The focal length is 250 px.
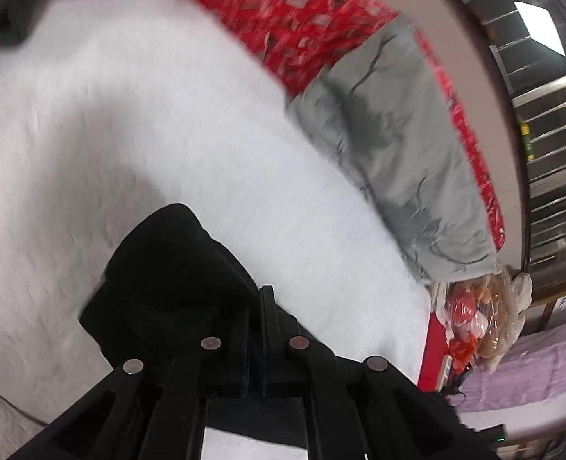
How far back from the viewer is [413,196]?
45.4 centimetres

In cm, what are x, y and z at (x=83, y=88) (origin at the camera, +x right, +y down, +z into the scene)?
(-19.9, -14.8, 16.8)

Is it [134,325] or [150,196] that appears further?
[150,196]

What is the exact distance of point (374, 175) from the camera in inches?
18.54

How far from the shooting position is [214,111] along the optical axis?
0.934ft

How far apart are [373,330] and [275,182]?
32.1 centimetres

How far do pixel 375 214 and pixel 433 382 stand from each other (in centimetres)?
75.5

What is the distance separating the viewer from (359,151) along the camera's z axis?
0.45m

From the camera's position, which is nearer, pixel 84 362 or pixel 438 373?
pixel 84 362

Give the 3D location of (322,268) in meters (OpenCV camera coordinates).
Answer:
(0.057, 0.054, 0.351)

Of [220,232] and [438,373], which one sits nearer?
[220,232]

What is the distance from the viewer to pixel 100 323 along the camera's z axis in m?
0.14

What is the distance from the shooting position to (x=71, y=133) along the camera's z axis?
0.15 meters

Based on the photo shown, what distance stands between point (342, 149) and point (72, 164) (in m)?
0.42

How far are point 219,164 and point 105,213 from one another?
138 millimetres

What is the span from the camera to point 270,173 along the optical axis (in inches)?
12.70

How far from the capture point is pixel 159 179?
214 mm
